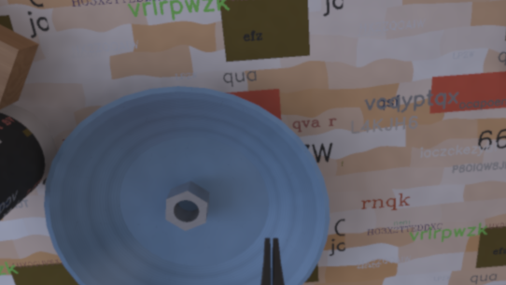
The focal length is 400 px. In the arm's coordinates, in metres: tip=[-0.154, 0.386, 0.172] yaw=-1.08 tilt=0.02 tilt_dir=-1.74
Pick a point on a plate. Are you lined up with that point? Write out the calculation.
Plate: pixel (133, 186)
Spot straight below the gripper: (265, 141)
Offset right in the picture ≈ -0.086 m
Offset up in the picture ≈ -0.037 m
Picture right, in the arm's axes = (cos(yaw), sin(yaw)) = (cos(-1.08), sin(-1.08)) = (0.471, -0.882)
Picture up, in the arm's axes = (-sin(yaw), cos(yaw)) = (0.882, 0.471)
Move = offset right * picture right + offset up * picture up = -0.086 * (0.471, -0.882) + (-0.037) * (0.882, 0.471) = (-0.073, 0.058) m
New position = tip + move = (-0.154, 0.386) + (-0.073, 0.058) = (-0.227, 0.444) m
Length of the move = sqrt((-0.073)^2 + 0.058^2) = 0.093 m
Lined up (within 0.02 m)? 0.093 >= 0.02, so no
